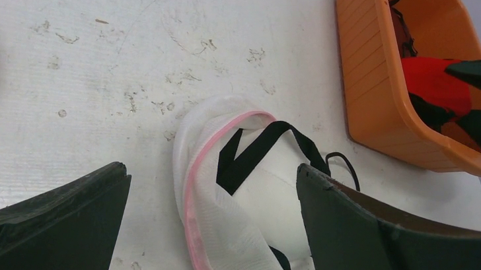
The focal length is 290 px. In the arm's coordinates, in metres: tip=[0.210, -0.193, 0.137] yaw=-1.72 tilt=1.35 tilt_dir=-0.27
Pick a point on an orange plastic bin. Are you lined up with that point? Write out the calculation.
Orange plastic bin: pixel (388, 129)
Going straight down, the gripper lands at: (145, 207)
Error right in the picture: about 0.264 m
Error up in the picture: about 0.108 m
Picture right, in the arm's axes = (cos(yaw), sin(yaw)) = (cos(-1.72), sin(-1.72)) = (-0.149, -0.989)
Picture up, in the arm's axes = (-sin(yaw), cos(yaw)) = (0.989, -0.149)
Move = error right * picture right + error up * picture up = 0.264 * (-0.149, -0.989) + 0.108 * (0.989, -0.149) = (0.067, -0.277) m
Target = tip + move = (0.210, -0.193) + (0.067, -0.277) = (0.277, -0.470) m
Length of the move = sqrt(0.067^2 + (-0.277)^2) = 0.285 m
Lined up (within 0.02 m)? 0.285 >= 0.02, so no
